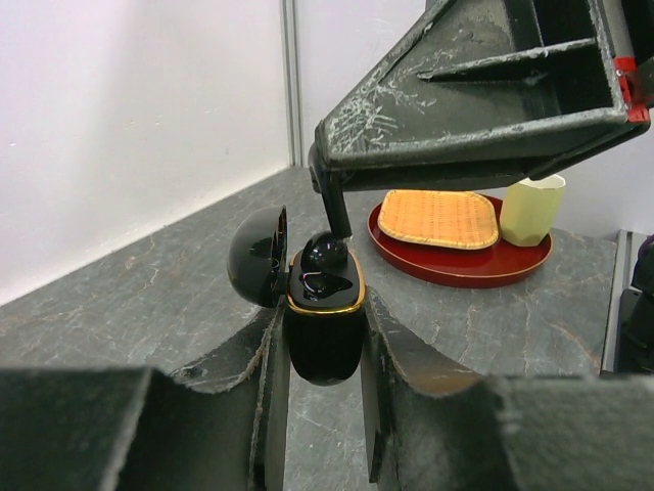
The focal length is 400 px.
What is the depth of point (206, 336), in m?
0.501
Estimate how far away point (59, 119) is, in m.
0.581
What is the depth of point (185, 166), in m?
0.784
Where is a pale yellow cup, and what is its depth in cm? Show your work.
Pixel: (532, 202)
Edge pixels: (504, 200), (555, 215)
Size in the image = sqrt((555 - 504)^2 + (215 - 200)^2) = 53 px
Real size ≈ 7.9 cm
Distance = focal length * real size / size in the image = 400 * 7.9 / 53 = 59.6 cm
